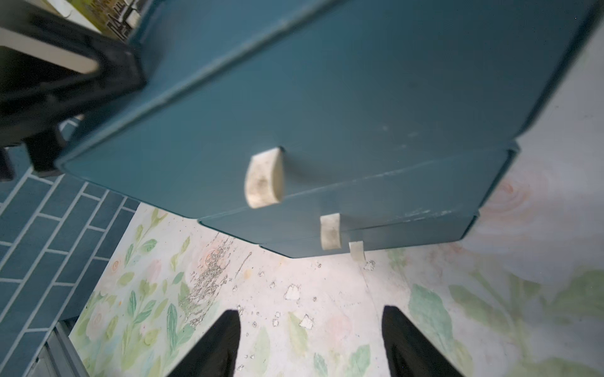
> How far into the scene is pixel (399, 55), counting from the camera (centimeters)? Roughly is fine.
6 cm
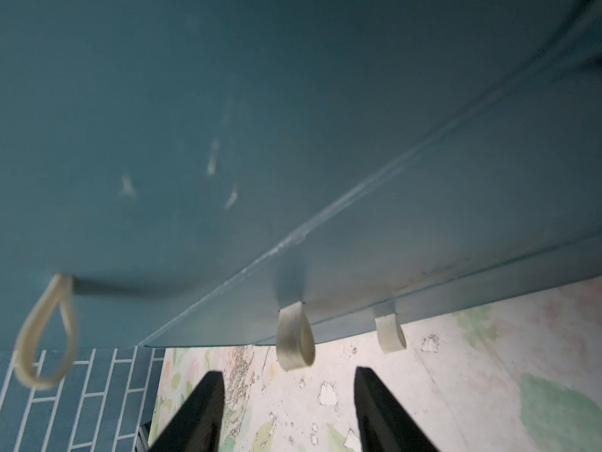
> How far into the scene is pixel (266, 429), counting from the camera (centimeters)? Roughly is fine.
26 cm
